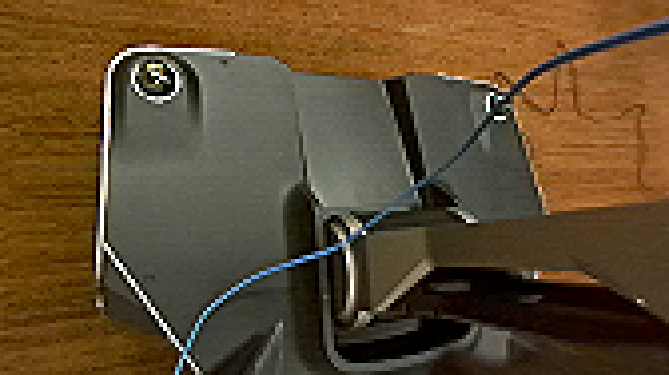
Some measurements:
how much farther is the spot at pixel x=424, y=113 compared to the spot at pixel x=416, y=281 0.273 m
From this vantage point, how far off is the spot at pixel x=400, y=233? 0.329 m
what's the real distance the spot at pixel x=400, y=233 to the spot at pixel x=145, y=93 0.330 m
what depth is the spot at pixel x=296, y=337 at 0.403 m
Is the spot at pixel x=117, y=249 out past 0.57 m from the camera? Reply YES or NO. NO
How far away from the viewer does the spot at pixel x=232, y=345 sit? 0.384 m
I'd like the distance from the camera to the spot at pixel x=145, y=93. 0.420 m
